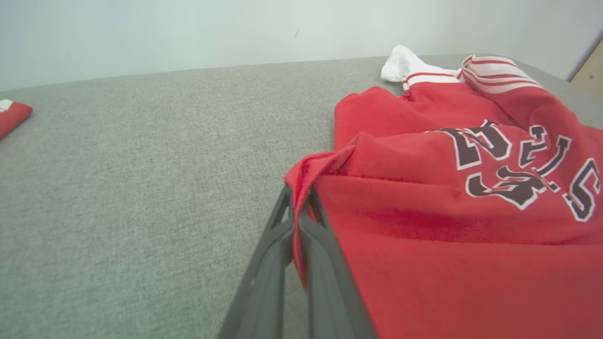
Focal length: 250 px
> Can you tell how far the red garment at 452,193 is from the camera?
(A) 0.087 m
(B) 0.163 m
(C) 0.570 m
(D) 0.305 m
(B) 0.163 m
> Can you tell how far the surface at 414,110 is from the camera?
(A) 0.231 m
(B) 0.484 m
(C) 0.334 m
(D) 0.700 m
(A) 0.231 m
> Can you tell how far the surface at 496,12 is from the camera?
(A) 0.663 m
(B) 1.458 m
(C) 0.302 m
(A) 0.663 m
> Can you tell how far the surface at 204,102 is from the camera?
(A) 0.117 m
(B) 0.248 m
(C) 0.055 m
(B) 0.248 m
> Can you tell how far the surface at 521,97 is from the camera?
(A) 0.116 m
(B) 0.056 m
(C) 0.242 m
(C) 0.242 m
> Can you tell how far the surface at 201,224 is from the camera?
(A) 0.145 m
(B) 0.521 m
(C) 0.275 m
(A) 0.145 m
